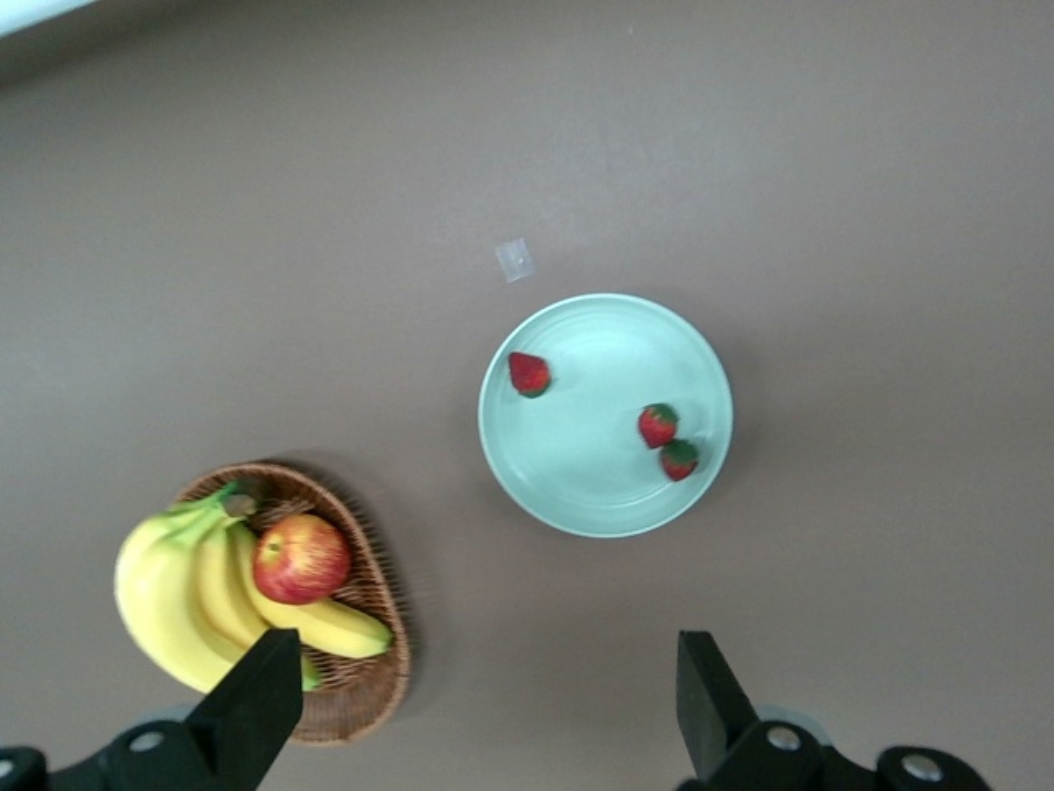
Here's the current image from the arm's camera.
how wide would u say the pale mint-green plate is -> About 19.8 centimetres
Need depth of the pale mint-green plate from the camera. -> About 53.0 centimetres
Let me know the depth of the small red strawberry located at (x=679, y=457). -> About 49.7 centimetres
